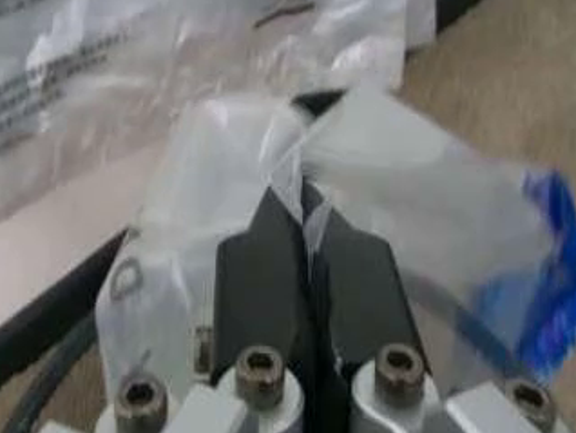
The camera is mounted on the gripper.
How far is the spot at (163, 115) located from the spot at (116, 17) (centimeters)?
approx. 5 cm

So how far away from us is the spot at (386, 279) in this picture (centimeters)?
approx. 11 cm

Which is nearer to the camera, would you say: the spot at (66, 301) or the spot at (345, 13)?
the spot at (345, 13)

